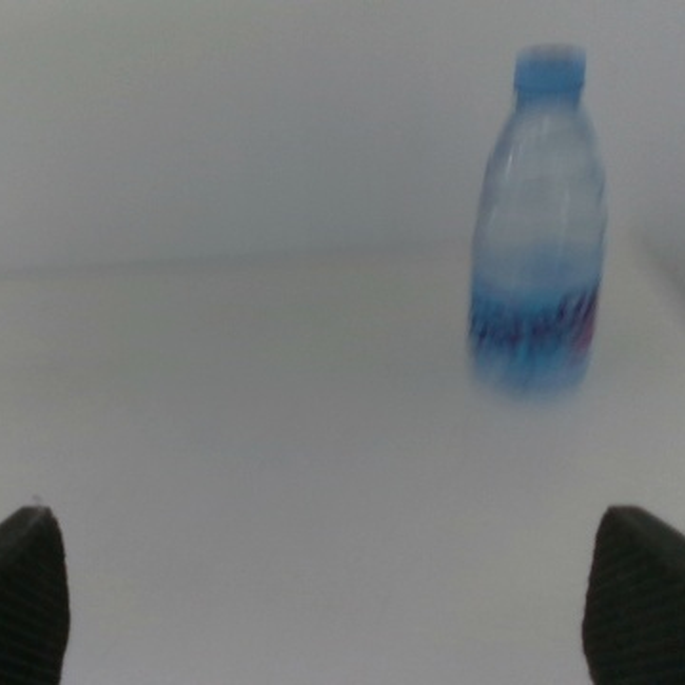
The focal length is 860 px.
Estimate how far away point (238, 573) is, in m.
0.36
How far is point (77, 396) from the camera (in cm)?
49.2
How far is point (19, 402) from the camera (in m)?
0.49
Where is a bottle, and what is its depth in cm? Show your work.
Location: (541, 219)
Edges: (478, 215), (605, 224)
Apparent span = √((605 - 478)² + (224 - 215)²) = 127 px
Physical span ≈ 6.0 cm
Depth = focal length × physical span / apparent span = 860 × 6.0 / 127 = 40.6 cm
